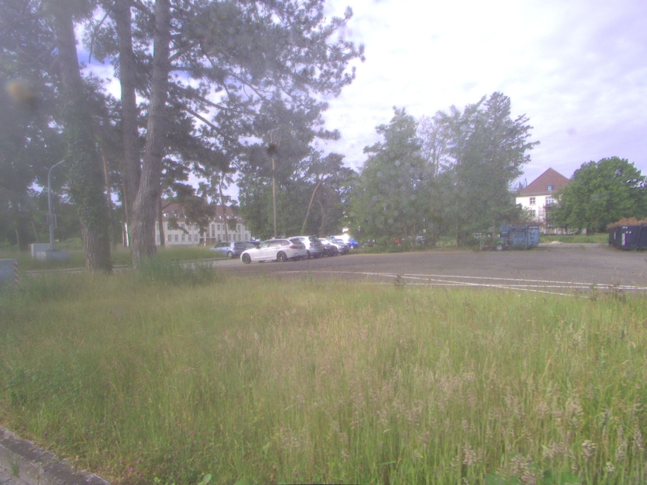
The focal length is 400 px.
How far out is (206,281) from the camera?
9.79 m

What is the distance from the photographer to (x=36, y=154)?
35131mm

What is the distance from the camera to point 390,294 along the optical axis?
21.7 ft

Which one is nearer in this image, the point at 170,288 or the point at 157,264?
the point at 170,288

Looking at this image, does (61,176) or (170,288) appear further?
(61,176)

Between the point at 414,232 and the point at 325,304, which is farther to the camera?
the point at 414,232

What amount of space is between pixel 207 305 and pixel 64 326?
2.06 m

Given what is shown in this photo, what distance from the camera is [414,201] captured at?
29481 mm

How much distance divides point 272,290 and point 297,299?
1046mm

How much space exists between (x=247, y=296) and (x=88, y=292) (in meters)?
3.94

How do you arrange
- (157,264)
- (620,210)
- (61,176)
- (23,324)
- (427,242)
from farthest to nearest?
1. (620,210)
2. (61,176)
3. (427,242)
4. (157,264)
5. (23,324)

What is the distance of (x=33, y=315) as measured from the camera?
21.0 feet

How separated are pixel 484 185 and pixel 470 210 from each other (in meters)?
2.13

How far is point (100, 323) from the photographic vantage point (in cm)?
593

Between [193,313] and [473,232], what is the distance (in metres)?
25.4

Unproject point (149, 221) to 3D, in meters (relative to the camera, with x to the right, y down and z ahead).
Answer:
(-5.39, -0.63, 12.27)

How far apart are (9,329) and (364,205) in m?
26.2

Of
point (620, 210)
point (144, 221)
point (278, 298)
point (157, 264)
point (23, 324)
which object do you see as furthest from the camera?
point (620, 210)

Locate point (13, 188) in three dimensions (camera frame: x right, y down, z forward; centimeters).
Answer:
(-2640, -444, 3358)

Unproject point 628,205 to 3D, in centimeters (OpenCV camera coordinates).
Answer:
(5752, -667, 7586)

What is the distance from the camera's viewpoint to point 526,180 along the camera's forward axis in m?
28.3

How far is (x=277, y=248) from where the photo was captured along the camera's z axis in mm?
24796

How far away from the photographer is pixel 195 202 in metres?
38.7
